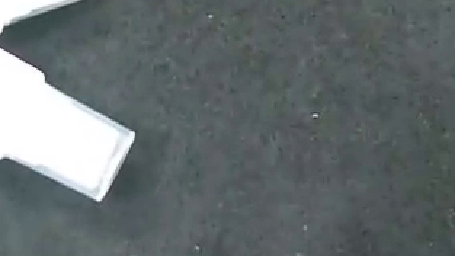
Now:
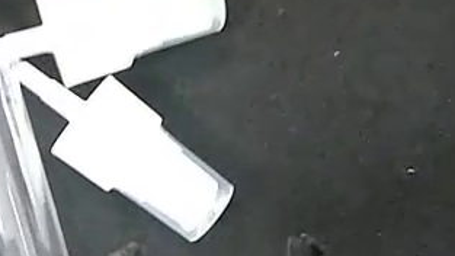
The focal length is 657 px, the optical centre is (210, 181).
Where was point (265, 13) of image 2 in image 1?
out of view
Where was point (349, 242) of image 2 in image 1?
[275, 197]
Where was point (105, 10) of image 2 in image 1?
out of view
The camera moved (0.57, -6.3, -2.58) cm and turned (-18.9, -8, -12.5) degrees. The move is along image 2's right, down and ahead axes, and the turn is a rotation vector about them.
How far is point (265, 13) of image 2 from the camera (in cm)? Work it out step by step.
Same point in image 1: out of view, so can't triangulate
Estimated depth ≈ 17.8 cm
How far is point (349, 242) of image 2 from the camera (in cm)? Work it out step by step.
Same point in image 1: (275, 197)
Lens distortion: small
Without the rotation = (275, 197) rotated by (18.9, 8, 12.5) degrees = (394, -1)
Disparity in y = -1 - 242 = -243 px
Pixels from centre = -1 - 181 = -182 px
Depth = (focal length · move down - pixels from centre · move ahead) / disparity = (657 · (-6.3) - (-182) · (-2.58)) / (-243) = (-4139.1 - 469.56) / (-243) = -4608.66 / (-243) = 19.0 cm
